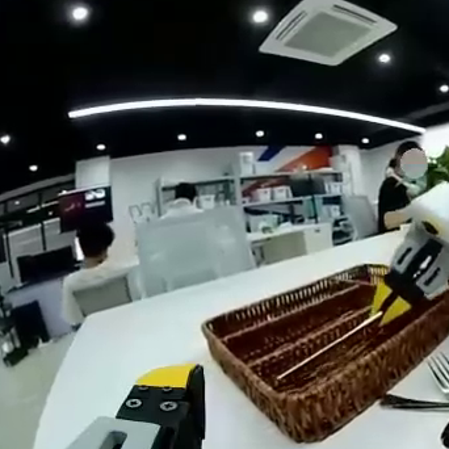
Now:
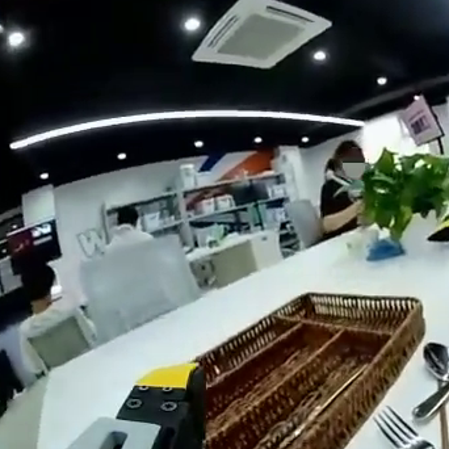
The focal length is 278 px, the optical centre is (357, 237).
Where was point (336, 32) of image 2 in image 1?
[401, 36]
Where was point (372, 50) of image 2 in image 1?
[435, 57]
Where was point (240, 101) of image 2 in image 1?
[304, 96]
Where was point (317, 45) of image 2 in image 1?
[382, 47]
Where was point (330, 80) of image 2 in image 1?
[393, 84]
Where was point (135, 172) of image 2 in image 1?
[194, 154]
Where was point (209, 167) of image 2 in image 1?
[268, 157]
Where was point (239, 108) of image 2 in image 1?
[302, 103]
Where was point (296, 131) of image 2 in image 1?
[357, 132]
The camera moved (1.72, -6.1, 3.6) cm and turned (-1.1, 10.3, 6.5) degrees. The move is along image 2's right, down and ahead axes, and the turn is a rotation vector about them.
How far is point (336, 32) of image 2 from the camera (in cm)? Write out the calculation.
Match in image 1: (401, 36)
Lens distortion: too large to triangulate
Estimated depth ≈ 226.1 cm
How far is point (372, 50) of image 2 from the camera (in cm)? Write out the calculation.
Match in image 1: (435, 57)
Lens distortion: too large to triangulate
Estimated depth ≈ 279.9 cm
